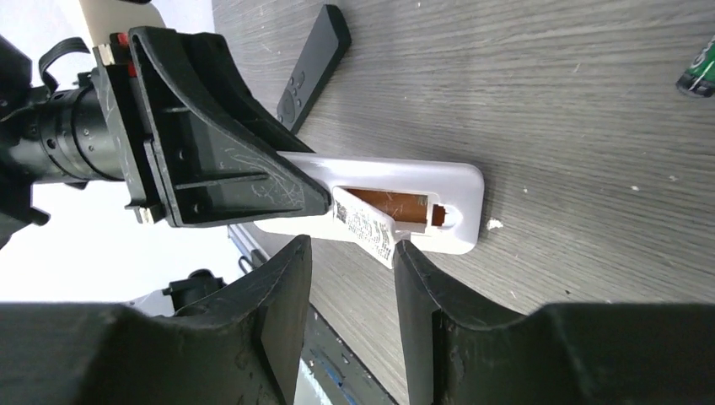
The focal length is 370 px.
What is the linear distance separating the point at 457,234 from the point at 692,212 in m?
0.093

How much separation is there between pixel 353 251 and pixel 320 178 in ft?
0.476

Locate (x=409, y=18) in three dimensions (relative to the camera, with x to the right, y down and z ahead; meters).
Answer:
(0.030, -0.111, 0.217)

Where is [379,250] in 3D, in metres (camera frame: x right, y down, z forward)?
(0.009, 0.020, 0.160)

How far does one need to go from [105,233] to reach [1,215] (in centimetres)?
54.5

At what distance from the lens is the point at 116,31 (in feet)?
0.601

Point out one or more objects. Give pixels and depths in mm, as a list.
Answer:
- green battery (698, 75): 108 mm
- compartment lid (364, 229): 170 mm

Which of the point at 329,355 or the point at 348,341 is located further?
the point at 329,355

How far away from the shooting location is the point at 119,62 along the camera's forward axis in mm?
171

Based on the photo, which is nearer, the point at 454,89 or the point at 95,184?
the point at 454,89

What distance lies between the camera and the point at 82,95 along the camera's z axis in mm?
200

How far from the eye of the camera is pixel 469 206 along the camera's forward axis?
0.602 feet

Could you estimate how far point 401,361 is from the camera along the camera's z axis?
29.3 centimetres

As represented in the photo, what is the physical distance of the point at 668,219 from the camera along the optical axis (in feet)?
0.415

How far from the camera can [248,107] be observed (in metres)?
0.215

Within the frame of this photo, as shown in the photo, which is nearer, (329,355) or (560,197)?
(560,197)

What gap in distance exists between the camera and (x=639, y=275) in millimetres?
137

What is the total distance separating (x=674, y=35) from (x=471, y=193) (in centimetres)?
9.4
